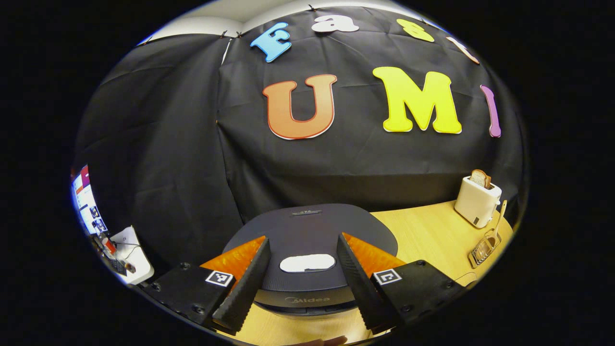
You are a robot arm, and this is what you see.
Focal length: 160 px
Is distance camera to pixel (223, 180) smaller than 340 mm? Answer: no
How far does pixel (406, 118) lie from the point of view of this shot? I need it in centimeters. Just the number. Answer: 40.5
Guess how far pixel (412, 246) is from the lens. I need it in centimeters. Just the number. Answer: 31.2
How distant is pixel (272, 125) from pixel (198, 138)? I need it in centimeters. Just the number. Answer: 36.6
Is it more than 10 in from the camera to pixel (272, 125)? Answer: yes
